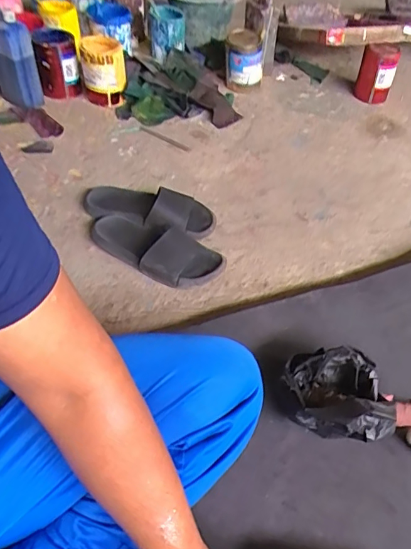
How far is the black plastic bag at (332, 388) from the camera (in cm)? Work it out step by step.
Endpoints: (294, 413), (396, 413)
Actual size ≈ 15.3 cm
Size in the image = 396 - 294 = 102 px
Focal length ≈ 460 px
Distance = focal length · actual size / size in the image = 460 · 15.3 / 102 = 69.0 cm
